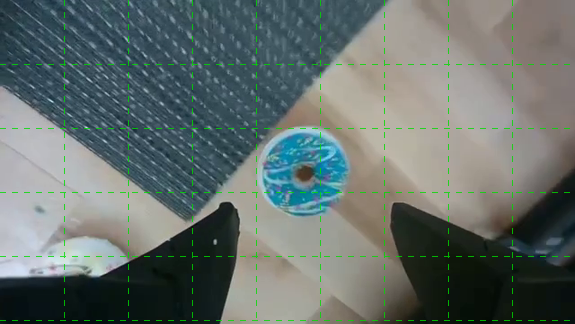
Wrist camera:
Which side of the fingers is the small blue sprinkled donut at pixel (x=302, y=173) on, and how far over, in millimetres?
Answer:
left 4
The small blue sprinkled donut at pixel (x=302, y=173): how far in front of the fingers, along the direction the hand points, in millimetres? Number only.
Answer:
49
